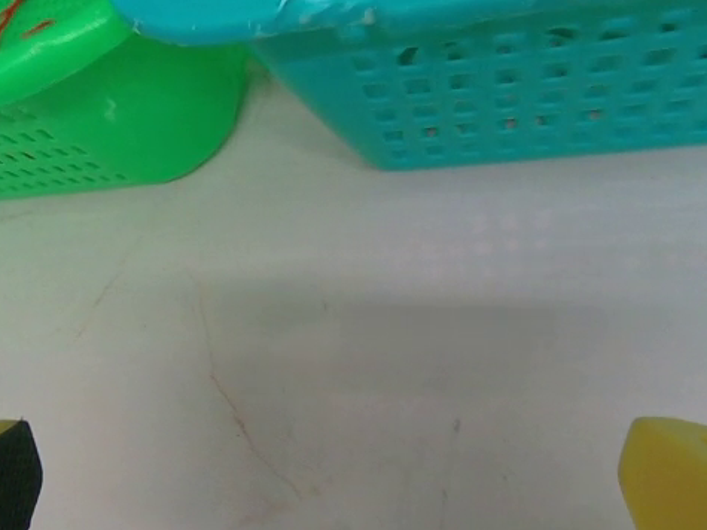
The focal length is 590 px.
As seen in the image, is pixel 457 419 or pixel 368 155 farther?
pixel 368 155

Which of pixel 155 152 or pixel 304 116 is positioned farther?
pixel 304 116

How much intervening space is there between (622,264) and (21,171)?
20.5 cm

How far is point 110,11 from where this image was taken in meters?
0.130

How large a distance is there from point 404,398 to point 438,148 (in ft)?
0.246

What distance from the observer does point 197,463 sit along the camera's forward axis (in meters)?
0.179

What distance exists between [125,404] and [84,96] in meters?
0.101

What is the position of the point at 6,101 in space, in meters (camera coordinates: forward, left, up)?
(0.139, 0.087, 0.041)

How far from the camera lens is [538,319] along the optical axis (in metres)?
0.173

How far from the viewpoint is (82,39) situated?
0.433 ft

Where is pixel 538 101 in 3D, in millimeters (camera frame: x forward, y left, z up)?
(148, -46, 41)

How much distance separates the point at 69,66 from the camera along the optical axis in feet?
0.442

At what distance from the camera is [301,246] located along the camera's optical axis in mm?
203

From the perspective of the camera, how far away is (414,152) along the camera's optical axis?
182mm

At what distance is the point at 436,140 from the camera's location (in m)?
0.172

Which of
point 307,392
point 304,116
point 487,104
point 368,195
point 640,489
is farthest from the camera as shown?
point 304,116

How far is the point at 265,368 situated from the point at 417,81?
0.101m

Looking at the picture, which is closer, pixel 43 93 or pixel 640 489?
pixel 640 489

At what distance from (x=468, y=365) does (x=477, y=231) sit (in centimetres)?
4.4

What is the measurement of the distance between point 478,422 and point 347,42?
106 mm

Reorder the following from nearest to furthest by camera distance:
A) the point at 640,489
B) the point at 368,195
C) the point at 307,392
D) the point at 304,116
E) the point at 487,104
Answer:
the point at 640,489, the point at 487,104, the point at 307,392, the point at 368,195, the point at 304,116

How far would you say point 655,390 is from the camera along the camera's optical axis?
0.157m

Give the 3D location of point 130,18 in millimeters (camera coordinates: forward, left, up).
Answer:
(108, 43, 48)
